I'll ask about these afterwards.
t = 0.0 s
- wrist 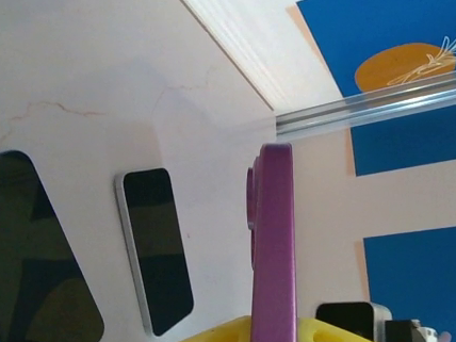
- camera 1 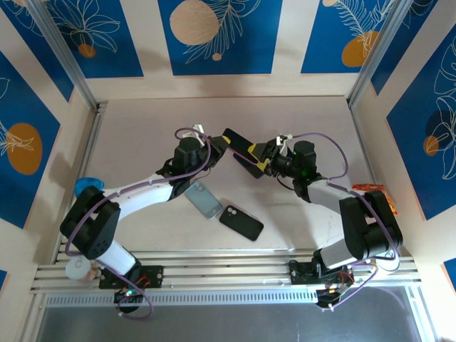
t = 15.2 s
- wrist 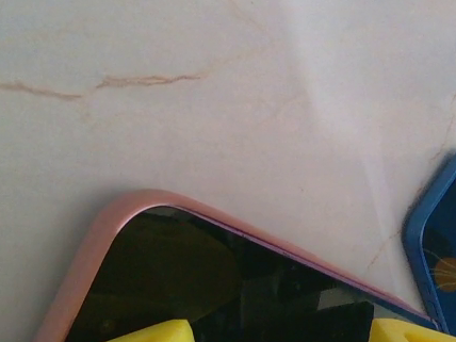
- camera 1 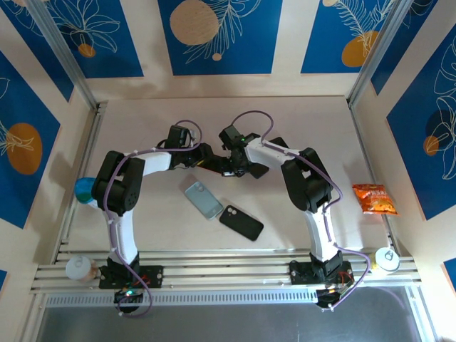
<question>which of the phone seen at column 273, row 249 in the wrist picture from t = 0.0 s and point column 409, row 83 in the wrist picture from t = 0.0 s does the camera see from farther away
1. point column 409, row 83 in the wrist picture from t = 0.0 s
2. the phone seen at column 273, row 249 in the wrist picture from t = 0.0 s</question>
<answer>1. point column 409, row 83 in the wrist picture from t = 0.0 s</answer>
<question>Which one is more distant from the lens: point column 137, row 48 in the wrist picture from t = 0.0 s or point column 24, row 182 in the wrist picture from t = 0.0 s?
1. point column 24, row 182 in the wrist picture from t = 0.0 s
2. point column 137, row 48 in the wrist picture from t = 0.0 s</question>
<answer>2. point column 137, row 48 in the wrist picture from t = 0.0 s</answer>
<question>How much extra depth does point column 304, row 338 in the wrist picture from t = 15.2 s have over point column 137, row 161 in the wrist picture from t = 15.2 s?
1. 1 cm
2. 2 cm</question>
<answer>2. 2 cm</answer>
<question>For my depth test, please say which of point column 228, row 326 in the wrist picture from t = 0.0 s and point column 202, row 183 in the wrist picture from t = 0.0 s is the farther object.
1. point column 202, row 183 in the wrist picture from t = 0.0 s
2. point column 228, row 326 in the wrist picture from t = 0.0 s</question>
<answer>1. point column 202, row 183 in the wrist picture from t = 0.0 s</answer>
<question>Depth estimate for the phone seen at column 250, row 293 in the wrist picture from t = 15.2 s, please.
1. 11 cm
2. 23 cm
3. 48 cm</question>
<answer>1. 11 cm</answer>
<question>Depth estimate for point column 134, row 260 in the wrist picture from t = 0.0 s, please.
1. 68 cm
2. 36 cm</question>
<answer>2. 36 cm</answer>
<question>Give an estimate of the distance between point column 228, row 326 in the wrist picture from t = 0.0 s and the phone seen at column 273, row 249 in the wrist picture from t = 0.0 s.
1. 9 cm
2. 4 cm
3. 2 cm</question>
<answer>3. 2 cm</answer>
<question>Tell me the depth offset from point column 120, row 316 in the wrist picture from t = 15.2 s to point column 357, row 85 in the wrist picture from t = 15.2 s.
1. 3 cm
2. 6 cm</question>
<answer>2. 6 cm</answer>
